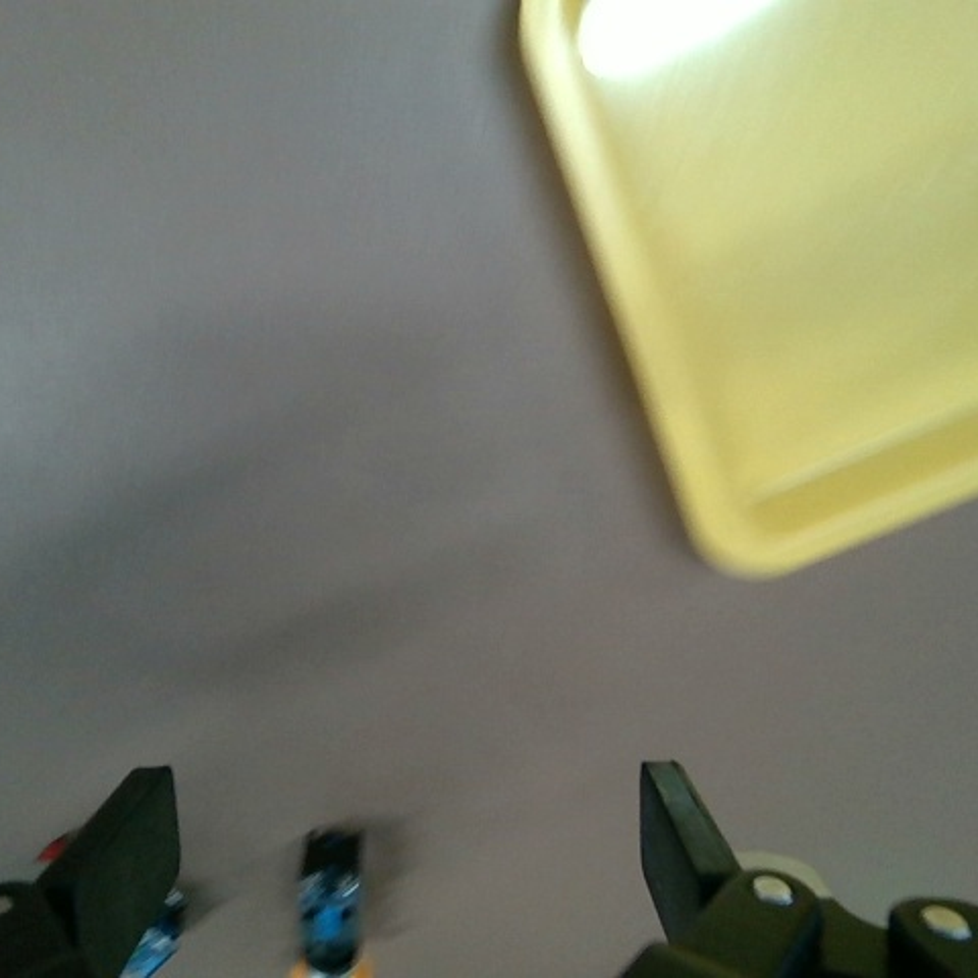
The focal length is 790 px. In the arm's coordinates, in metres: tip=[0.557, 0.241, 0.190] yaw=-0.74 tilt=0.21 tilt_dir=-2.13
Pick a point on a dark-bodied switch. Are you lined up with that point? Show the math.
Dark-bodied switch: pixel (329, 907)
Where the gripper would land: (414, 490)
Gap right in the picture ~ -0.048 m
Gap up in the picture ~ -0.200 m
Picture right, in the arm's axes = (cos(yaw), sin(yaw)) = (cos(-0.74), sin(-0.74)) = (0.738, -0.674)
Picture up, in the arm's axes = (-sin(yaw), cos(yaw)) = (0.674, 0.738)
Move = gap right * picture right + gap up * picture up = -0.048 * (0.738, -0.674) + (-0.200) * (0.674, 0.738) = (-0.170, -0.115) m
Target = tip + move = (0.557, 0.241) + (-0.170, -0.115) = (0.387, 0.126) m
Distance to move = sqrt((-0.170)**2 + (-0.115)**2) = 0.205 m
Lined up (within 0.02 m)? 0.205 >= 0.02, so no
